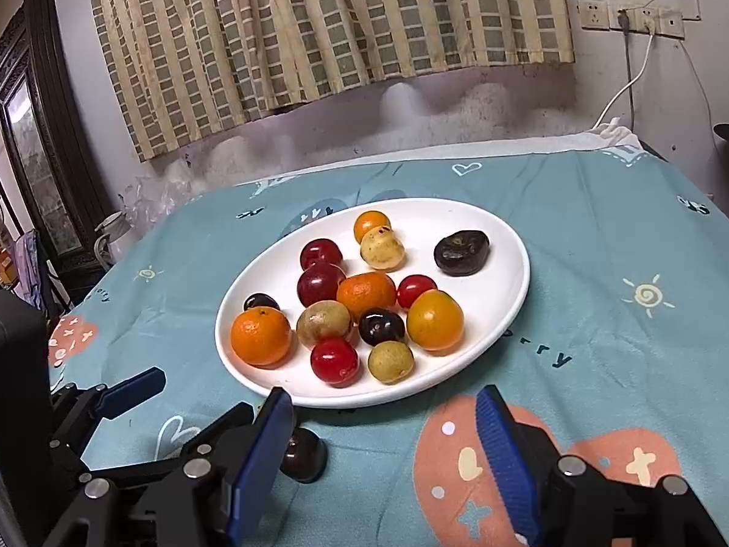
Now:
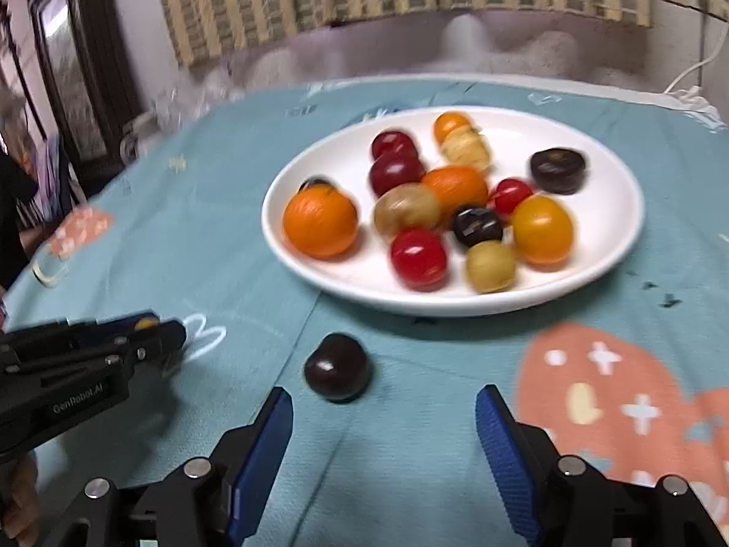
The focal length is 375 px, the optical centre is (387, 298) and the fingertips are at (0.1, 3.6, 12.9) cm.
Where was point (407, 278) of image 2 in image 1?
[326, 378]
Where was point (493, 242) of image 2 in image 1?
[390, 341]
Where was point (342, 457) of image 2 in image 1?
[290, 523]
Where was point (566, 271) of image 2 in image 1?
[459, 351]
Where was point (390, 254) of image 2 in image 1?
[311, 361]
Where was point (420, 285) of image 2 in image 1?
[336, 383]
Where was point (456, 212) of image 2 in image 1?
[363, 316]
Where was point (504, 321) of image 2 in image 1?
[409, 403]
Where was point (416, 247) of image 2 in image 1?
[329, 354]
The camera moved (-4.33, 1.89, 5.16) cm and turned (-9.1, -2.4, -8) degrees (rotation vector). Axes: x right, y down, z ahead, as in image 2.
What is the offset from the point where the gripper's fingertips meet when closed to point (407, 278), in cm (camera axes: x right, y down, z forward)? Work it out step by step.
In image 1: (326, 378)
Lens distortion: small
Corrected for the turn = (326, 378) rotated by (9.1, 2.4, 8) degrees = (337, 309)
Parallax in x = 337 - 407 = -70 px
Pixels from centre = 337 - 387 = -50 px
Depth = (focal length * move right - pixels from centre * move ahead) / parallax = (375 * (-4.33) - (-50) * 5.16) / (-70) = (-1623.75 - (-258)) / (-70) = -1365.75 / (-70) = 19.5 cm
Right of the camera = (x - centre x) * depth / focal length = (407 - 387) * 19.5 / 375 = 1.0 cm
Down from the camera = (y - centre y) * depth / focal length = (278 - 298) * 19.5 / 375 = -1.0 cm
From the fingertips = (right, down, depth) - fingertips = (1.0, -1.0, 19.5) - (0.1, 3.6, 12.9) = (0.9, -4.6, 6.6) cm
Between the fingers? no
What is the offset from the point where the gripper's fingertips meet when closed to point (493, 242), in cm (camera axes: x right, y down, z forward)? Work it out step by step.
In image 1: (390, 341)
Lens distortion: small
Corrected for the turn = (390, 341) rotated by (9.1, 2.4, 8) degrees = (404, 283)
Parallax in x = 404 - 493 = -89 px
Pixels from centre = 404 - 387 = 17 px
Depth = (focal length * move right - pixels from centre * move ahead) / parallax = (375 * (-4.33) - 17 * 5.16) / (-89) = (-1623.75 - 87.72) / (-89) = -1711.47 / (-89) = 19.2 cm
Right of the camera ~ 5.6 cm
Down from the camera ~ -3.0 cm
From the fingertips = (right, down, depth) - fingertips = (5.6, -3.0, 19.2) - (0.1, 3.6, 12.9) = (5.5, -6.6, 6.3) cm
Between the fingers? no
